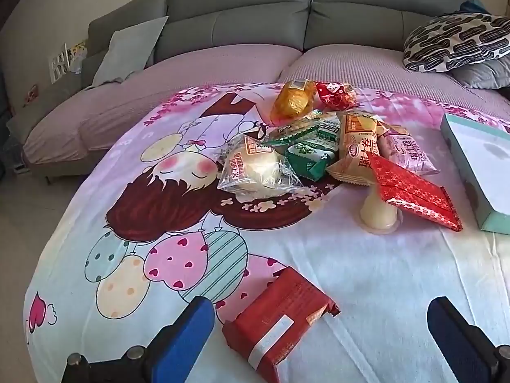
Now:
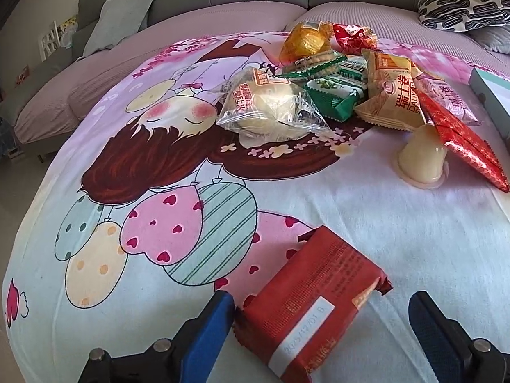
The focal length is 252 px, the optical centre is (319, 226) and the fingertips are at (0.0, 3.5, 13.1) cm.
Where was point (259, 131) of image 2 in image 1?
[250, 189]
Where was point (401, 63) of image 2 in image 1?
[367, 125]
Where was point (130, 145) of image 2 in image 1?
[147, 193]
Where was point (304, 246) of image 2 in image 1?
[276, 280]
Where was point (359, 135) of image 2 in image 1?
[330, 191]
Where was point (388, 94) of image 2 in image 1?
[352, 156]
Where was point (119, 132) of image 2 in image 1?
[136, 179]
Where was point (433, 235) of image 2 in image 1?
[381, 272]
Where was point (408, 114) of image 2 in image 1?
[369, 172]
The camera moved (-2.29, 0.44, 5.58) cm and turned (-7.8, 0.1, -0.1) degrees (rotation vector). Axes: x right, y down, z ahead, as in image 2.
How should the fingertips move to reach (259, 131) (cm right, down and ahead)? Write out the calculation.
Match in image 1: (250, 189)
Lens distortion: too large to triangulate
Depth ≈ 17.2 cm
Right of the camera ≈ -4.4 cm
Down from the camera ≈ -7.0 cm
From the fingertips = (right, down, depth) - fingertips = (-4.4, -7.0, 17.2) - (0.0, 3.5, 13.1) = (-4.4, -10.5, 4.1) cm
Would the fingertips close on that exact spot? no
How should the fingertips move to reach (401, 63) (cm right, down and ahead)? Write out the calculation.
Match in image 1: (367, 125)
Lens distortion: too large to triangulate
Depth ≈ 19.2 cm
Right of the camera ≈ 7.8 cm
Down from the camera ≈ -15.4 cm
From the fingertips = (right, down, depth) - fingertips = (7.8, -15.4, 19.2) - (0.0, 3.5, 13.1) = (7.8, -18.9, 6.1) cm
Would the fingertips close on that exact spot? no
